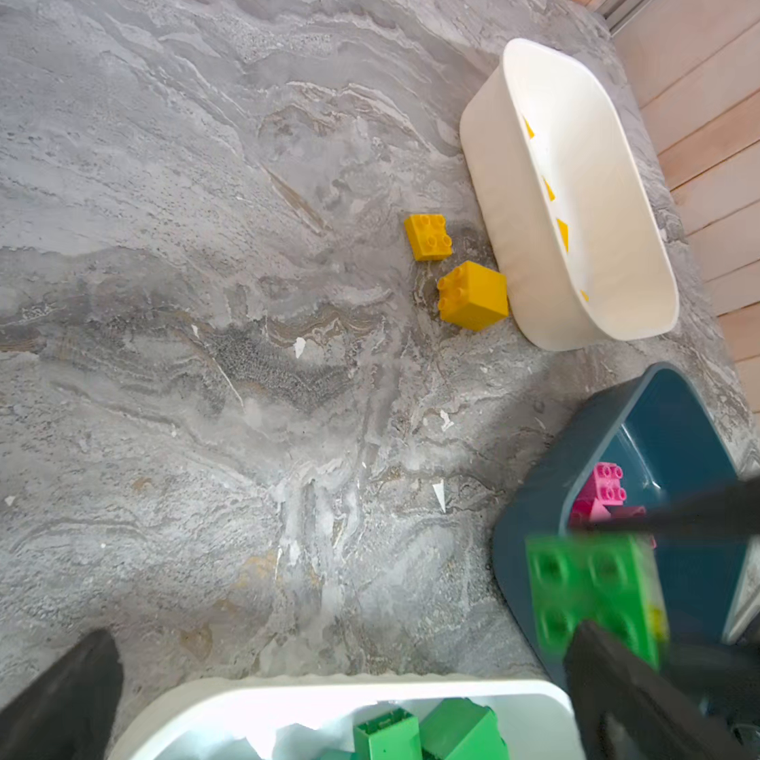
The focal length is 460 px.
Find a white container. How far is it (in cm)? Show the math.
Location: (579, 313)
Endpoints: (516, 39), (607, 340)
Size in the image = √((607 - 516)² + (340 - 39)²) = 314 px
True size ≈ 24.0 cm
Distance = focal length · true size / size in the image = 460 · 24.0 / 314 = 35.2 cm
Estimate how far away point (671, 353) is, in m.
0.518
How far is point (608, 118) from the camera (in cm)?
43.1
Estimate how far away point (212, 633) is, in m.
0.221
